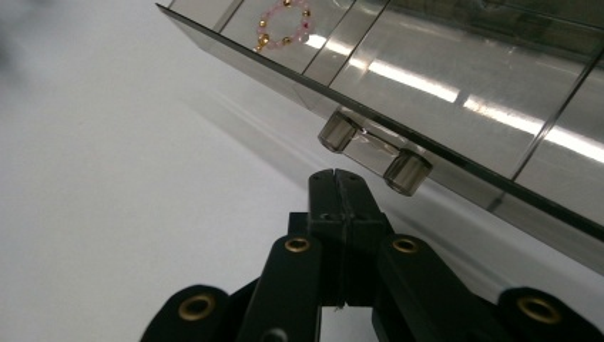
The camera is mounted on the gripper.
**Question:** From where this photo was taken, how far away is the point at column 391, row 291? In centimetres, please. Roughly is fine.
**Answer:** 6 centimetres or so.

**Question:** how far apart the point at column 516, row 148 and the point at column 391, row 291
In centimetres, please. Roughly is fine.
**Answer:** Around 9 centimetres, point to point.

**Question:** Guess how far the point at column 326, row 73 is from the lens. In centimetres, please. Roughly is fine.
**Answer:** 16 centimetres.

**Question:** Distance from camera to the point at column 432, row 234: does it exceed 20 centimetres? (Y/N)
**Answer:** N.

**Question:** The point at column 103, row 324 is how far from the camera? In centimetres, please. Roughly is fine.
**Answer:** I'd say 15 centimetres.

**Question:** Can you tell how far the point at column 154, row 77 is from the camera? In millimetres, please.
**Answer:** 210 millimetres.

